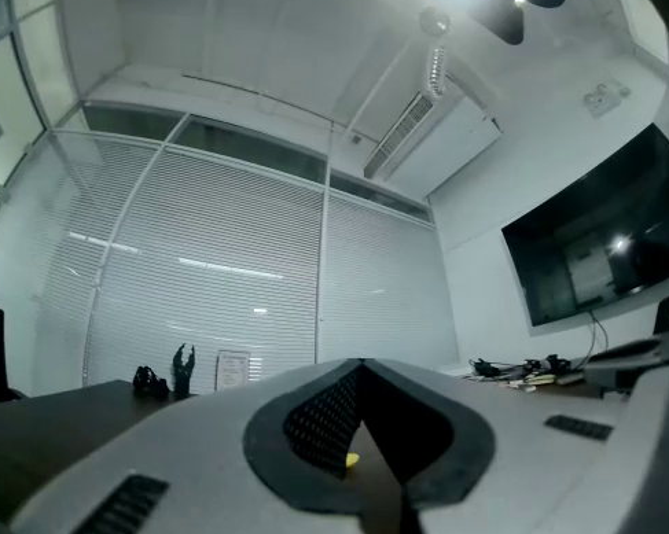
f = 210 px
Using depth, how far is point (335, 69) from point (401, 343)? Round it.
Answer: Looks like 246 cm.
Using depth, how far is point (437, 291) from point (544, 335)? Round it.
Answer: Looks like 95 cm.
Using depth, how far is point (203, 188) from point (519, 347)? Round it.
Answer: Looks like 245 cm.
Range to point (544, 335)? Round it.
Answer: 95 cm or so.
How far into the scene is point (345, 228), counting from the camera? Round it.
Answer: Roughly 158 cm.
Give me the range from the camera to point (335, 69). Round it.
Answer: Close to 147 cm.
